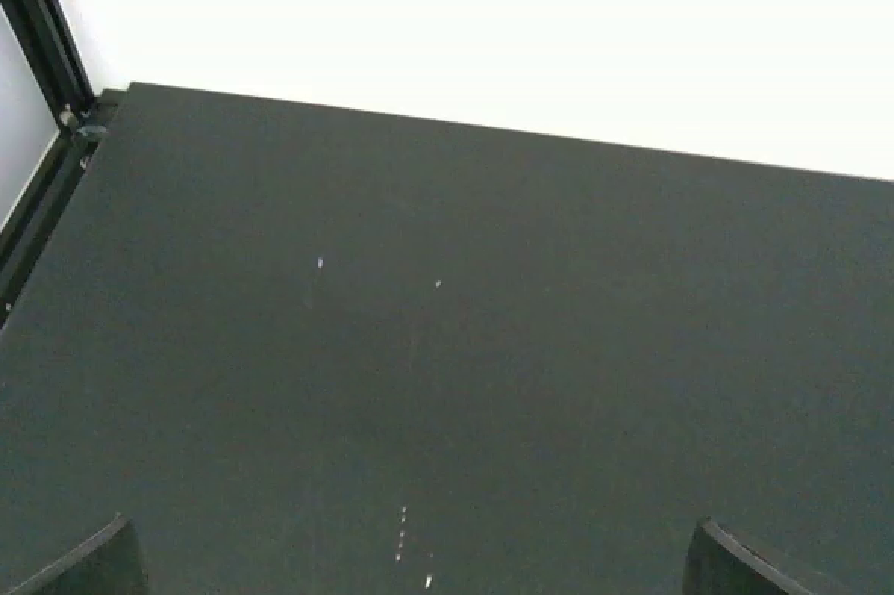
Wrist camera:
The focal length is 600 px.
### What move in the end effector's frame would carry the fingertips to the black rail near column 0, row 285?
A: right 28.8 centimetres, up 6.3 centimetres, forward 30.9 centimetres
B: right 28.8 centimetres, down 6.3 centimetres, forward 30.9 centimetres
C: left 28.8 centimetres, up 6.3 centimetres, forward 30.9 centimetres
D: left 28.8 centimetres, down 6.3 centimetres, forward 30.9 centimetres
D

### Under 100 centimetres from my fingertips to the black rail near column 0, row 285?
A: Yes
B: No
A

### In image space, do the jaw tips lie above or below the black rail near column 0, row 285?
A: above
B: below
B

